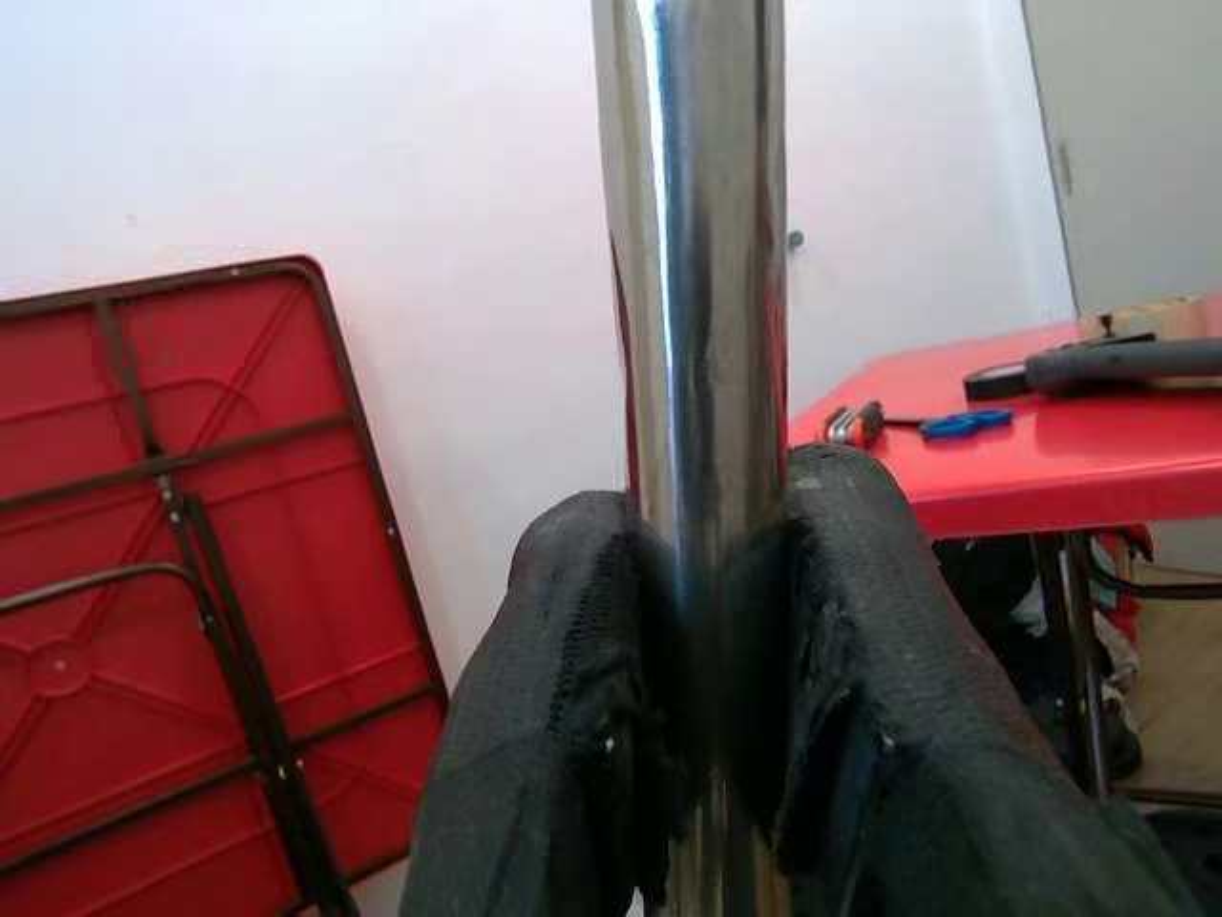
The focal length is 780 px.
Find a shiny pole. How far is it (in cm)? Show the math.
Pixel: (690, 67)
Opposite edges: (630, 459), (783, 456)
Size in pixels = sqrt((783 - 630)**2 + (459 - 456)**2) = 153 px
True size ~ 1.5 cm
Distance = focal length * true size / size in pixels = 780 * 1.5 / 153 = 7.6 cm
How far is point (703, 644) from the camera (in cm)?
7.7
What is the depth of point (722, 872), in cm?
8.3
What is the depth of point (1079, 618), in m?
0.876
